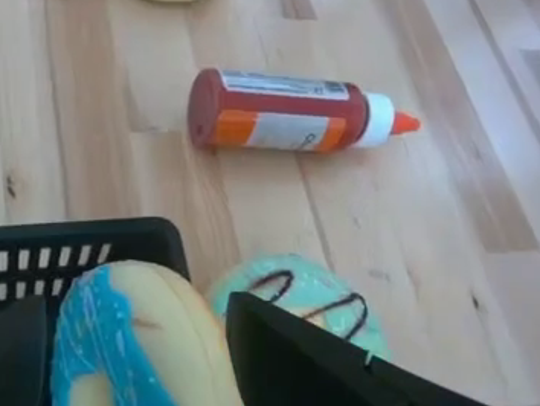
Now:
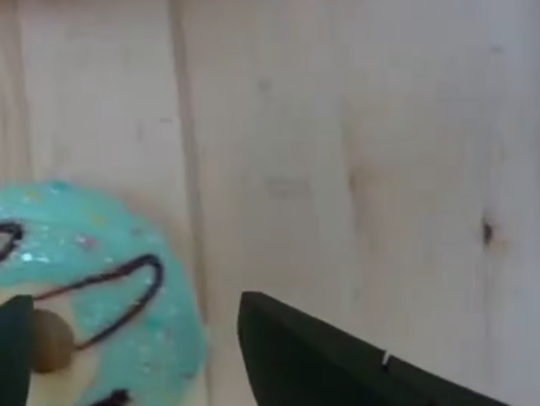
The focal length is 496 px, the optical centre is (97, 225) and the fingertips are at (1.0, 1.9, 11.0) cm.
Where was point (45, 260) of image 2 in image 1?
[308, 292]
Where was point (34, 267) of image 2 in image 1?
[304, 296]
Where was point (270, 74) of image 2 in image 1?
[360, 219]
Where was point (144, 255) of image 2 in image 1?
[355, 292]
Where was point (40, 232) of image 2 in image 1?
[302, 277]
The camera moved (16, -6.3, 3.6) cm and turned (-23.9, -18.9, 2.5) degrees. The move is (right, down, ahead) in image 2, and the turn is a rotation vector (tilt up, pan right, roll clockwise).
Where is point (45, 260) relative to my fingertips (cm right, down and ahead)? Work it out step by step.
Match in image 1: (308, 292)
Lens distortion: small
Corrected for the turn = (308, 292) rotated by (23.9, 18.9, -2.5) degrees = (558, 52)
Disparity in x = 558 - 45 = 513 px
Pixels from centre = 558 - 97 = 461 px
Depth = (focal length * move right - pixels from centre * move ahead) / disparity = (496 * 16 - 461 * 3.6) / 513 = (7936 - 1659.6) / 513 = 6276.4 / 513 = 12.2 cm
Right of the camera = (x - centre x) * depth / focal length = (45 - 97) * 12.2 / 496 = -1.3 cm
Down from the camera = (y - centre y) * depth / focal length = (260 - 225) * 12.2 / 496 = 0.9 cm
From the fingertips = (right, down, depth) - fingertips = (-1.3, 0.9, 12.2) - (1.0, 1.9, 11.0) = (-2.3, -1.0, 1.2) cm
Between the fingers? no
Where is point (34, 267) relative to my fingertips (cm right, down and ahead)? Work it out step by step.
Match in image 1: (304, 296)
Lens distortion: small
Corrected for the turn = (304, 296) rotated by (23.9, 18.9, -2.5) degrees = (551, 58)
Disparity in x = 551 - 34 = 517 px
Pixels from centre = 551 - 97 = 454 px
Depth = (focal length * move right - pixels from centre * move ahead) / disparity = (496 * 16 - 454 * 3.6) / 517 = (7936 - 1634.4) / 517 = 6301.6 / 517 = 12.2 cm
Right of the camera = (x - centre x) * depth / focal length = (34 - 97) * 12.2 / 496 = -1.5 cm
Down from the camera = (y - centre y) * depth / focal length = (267 - 225) * 12.2 / 496 = 1.0 cm
From the fingertips = (right, down, depth) - fingertips = (-1.5, 1.0, 12.2) - (1.0, 1.9, 11.0) = (-2.5, -0.9, 1.2) cm
Between the fingers? maybe
